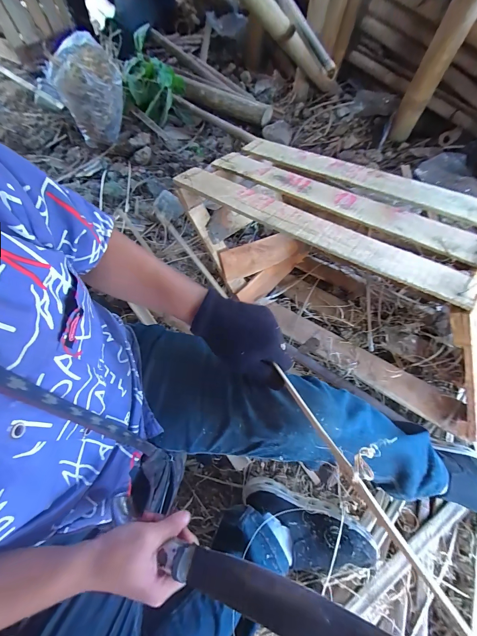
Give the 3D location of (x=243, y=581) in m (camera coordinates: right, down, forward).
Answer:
(0.004, 0.251, 0.266)

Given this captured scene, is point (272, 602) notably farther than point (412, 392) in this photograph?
No

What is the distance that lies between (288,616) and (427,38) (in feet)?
4.87

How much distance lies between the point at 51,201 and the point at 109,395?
21.8 centimetres

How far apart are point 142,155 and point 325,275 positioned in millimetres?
900

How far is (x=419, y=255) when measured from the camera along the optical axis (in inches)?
18.73

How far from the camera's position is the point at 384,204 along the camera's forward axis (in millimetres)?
561

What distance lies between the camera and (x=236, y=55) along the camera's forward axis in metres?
1.57

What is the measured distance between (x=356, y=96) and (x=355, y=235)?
3.662 ft

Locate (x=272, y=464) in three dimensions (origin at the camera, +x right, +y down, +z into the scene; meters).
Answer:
(0.080, 0.348, 0.664)

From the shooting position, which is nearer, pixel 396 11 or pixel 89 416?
pixel 89 416

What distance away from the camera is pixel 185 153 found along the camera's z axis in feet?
3.75

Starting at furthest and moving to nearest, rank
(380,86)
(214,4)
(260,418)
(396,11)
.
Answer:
1. (214,4)
2. (380,86)
3. (396,11)
4. (260,418)

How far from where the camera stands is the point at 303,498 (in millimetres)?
583

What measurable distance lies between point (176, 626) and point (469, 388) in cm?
60.9

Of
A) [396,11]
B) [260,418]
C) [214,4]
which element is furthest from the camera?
[214,4]

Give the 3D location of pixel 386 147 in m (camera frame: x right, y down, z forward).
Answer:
(0.597, -0.688, 1.128)

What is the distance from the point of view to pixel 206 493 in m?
0.64

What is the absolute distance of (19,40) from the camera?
1.45 metres

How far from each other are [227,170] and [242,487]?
72.8 cm

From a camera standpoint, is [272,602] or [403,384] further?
[403,384]

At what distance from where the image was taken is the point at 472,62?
875 mm

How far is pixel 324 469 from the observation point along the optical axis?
65.1 cm
